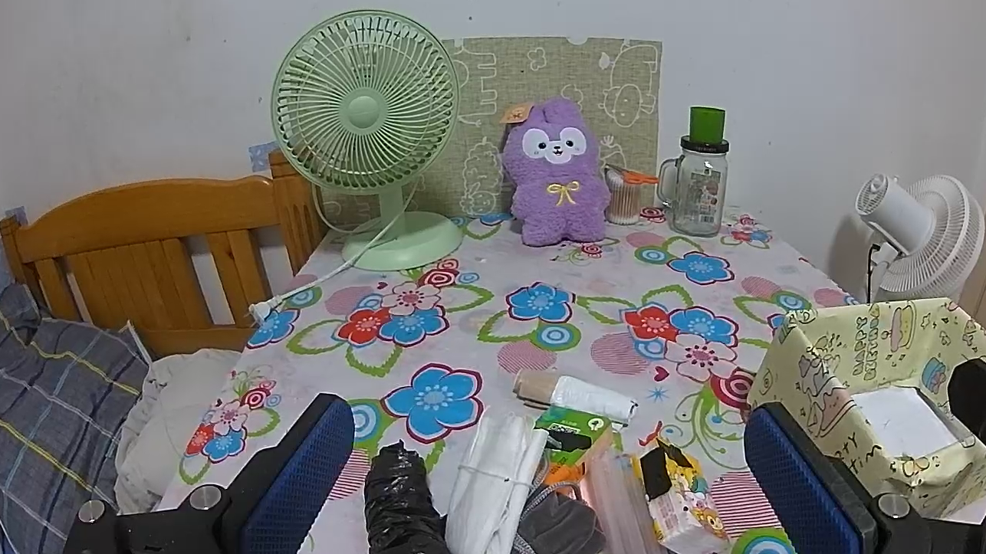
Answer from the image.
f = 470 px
Hey, the place where the box at (905, 335) is: how would the white floor fan at (926, 224) have to move to get there, in the camera's left/right, up/down and forward/back? Roughly is fine.
Answer:
Left by 415 mm, down by 135 mm and back by 366 mm
quick one: does the box at (905, 335) move right or left to get to the purple plush toy?
Answer:
Left
The box at (905, 335) is staying where it is; to get the purple plush toy there, must it go farther from the camera or closer to it?
Answer:
Closer
The box at (905, 335) won't move. To reach it, does the purple plush toy go up or down in the image?
Answer:
Down
Is the purple plush toy over 58 mm across? Yes or no?
Answer:
Yes
